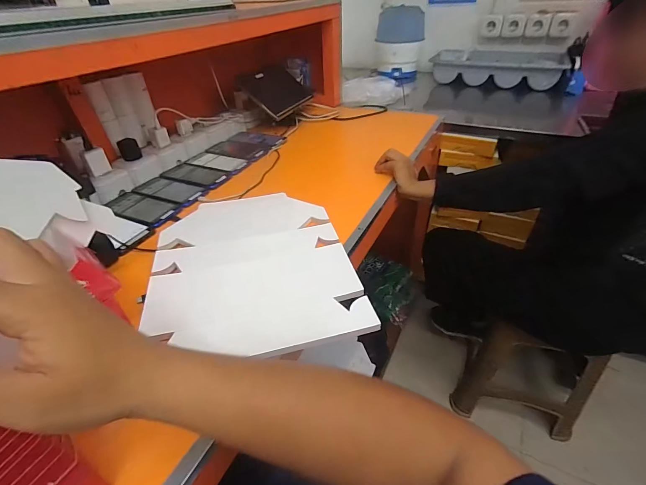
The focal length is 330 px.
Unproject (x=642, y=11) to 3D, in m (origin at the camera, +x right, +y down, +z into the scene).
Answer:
(0.534, -0.385, 0.547)

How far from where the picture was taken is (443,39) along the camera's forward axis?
4.865ft

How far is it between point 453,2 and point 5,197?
1.71 metres

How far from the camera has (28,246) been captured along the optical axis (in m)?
0.21

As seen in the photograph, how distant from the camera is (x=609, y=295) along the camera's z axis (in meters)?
0.73

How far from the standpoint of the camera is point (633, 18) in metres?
0.57

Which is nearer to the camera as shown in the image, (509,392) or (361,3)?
(509,392)

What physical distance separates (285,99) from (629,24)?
0.83 m

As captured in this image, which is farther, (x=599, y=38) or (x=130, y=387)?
(x=599, y=38)

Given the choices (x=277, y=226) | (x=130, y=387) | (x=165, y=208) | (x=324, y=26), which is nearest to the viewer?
(x=130, y=387)

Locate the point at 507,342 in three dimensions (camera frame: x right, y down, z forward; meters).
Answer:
(0.575, 0.311, 1.023)

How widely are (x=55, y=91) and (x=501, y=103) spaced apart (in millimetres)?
1512

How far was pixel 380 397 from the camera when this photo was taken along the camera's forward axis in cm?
25.6

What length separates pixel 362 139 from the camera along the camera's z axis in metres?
1.06

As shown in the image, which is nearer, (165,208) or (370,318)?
(370,318)

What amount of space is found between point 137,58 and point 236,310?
0.43 metres

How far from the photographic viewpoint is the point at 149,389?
0.20 meters

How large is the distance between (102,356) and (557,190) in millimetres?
875

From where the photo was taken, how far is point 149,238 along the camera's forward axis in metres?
0.59

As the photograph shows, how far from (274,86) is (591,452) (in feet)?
5.32

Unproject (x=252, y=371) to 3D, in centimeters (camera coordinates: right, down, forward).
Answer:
(-5.2, 9.5, 24.2)

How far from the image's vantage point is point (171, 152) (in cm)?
79.8

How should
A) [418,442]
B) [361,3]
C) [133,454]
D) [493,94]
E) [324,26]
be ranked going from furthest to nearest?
[361,3]
[493,94]
[324,26]
[133,454]
[418,442]
